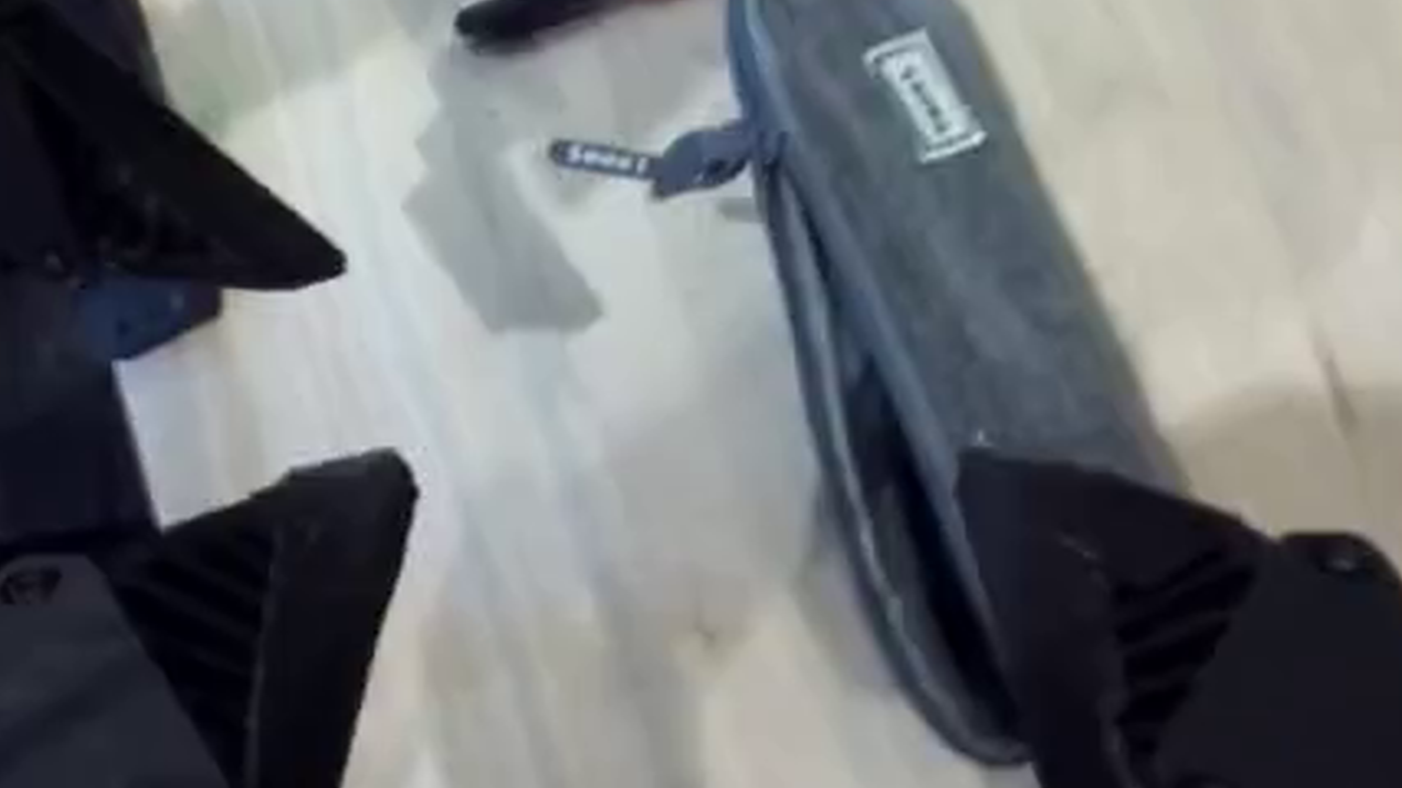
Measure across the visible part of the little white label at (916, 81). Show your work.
Real size ≈ 3.6 cm
Edge pixels: (893, 39), (955, 151)
Size in the image = sqrt((955 - 893)^2 + (151 - 39)^2) = 128 px
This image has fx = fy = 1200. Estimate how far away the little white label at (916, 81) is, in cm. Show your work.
Distance from the camera = focal length * real size / size in the image = 1200 * 3.6 / 128 = 33.8 cm
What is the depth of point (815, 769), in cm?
40.1
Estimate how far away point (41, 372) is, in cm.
176.0
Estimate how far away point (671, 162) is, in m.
0.315
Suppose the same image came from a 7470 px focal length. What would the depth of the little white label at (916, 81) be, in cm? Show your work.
Distance from the camera = focal length * real size / size in the image = 7470 * 3.6 / 128 = 210.1 cm
